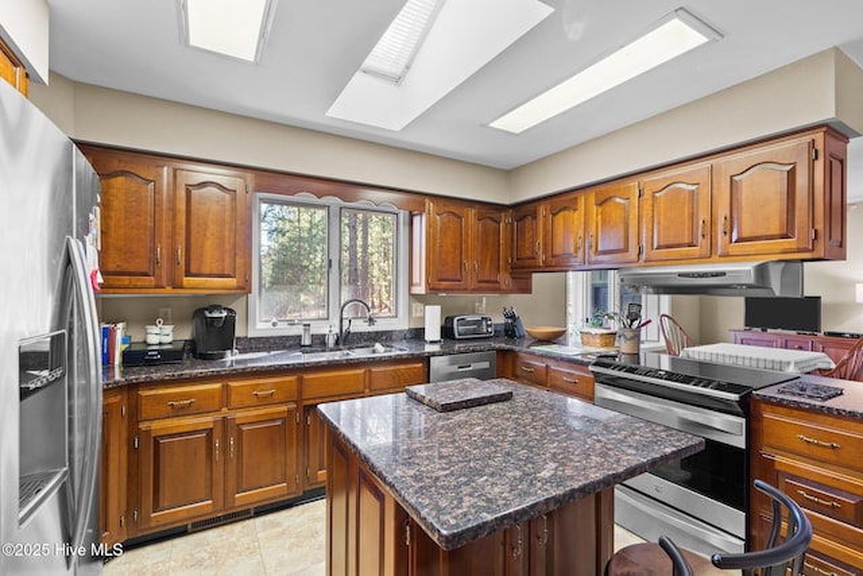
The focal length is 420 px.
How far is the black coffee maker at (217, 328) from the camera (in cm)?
265.4
